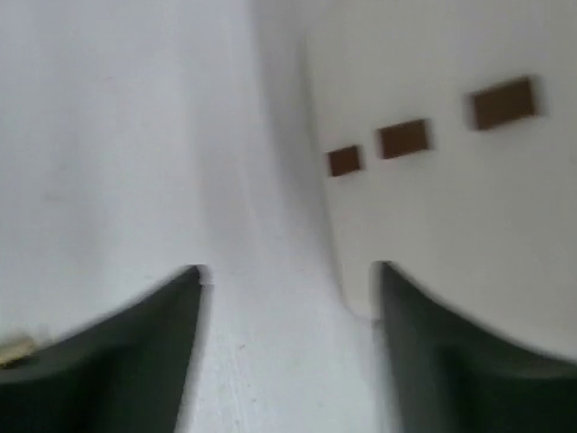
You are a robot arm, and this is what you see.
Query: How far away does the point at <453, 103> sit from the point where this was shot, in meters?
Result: about 0.260 meters
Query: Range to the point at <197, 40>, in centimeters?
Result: about 38.6 centimeters
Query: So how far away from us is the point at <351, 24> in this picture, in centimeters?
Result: about 33.3 centimeters
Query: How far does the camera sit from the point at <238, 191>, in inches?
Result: about 15.4 inches
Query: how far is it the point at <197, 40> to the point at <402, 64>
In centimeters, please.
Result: about 18.2 centimeters
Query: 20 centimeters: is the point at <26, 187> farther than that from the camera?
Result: yes
